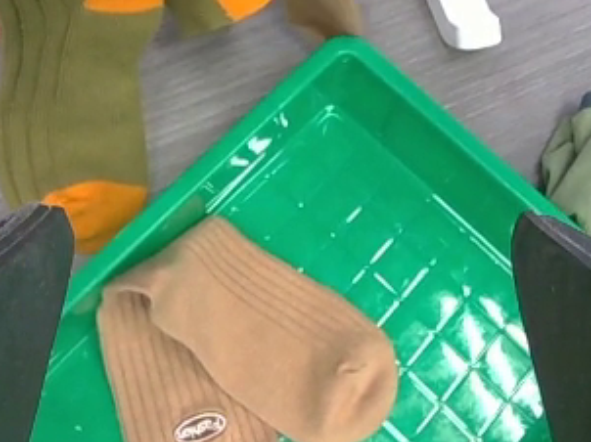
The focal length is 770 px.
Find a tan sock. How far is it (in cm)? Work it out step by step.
Pixel: (274, 335)
Opposite edges: (166, 248), (381, 422)
Size in pixels = √((381 - 166)² + (422 - 248)²) = 277 px
Real size ≈ 14.2 cm
Distance = focal length · real size / size in pixels = 770 · 14.2 / 277 = 39.5 cm
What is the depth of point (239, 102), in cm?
46.1
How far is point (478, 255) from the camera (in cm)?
43.8
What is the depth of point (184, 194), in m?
0.373
